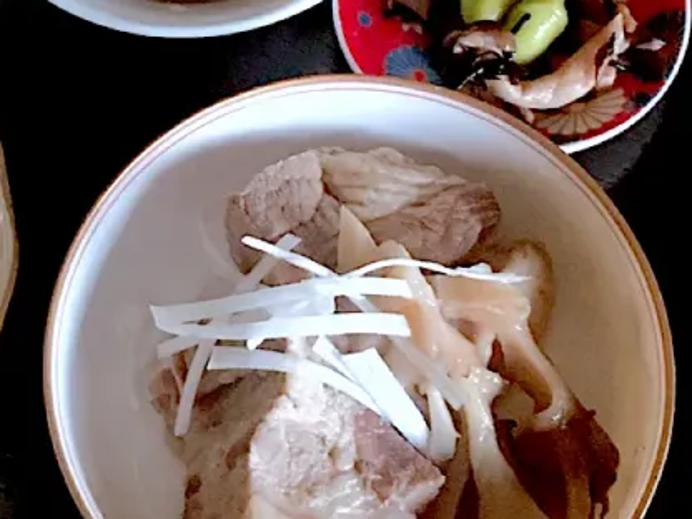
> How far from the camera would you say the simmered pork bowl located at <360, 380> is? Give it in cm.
Approximately 42 centimeters
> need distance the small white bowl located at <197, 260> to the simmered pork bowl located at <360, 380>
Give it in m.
Approximately 0.06 meters
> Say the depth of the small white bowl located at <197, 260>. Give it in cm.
Approximately 46 centimeters
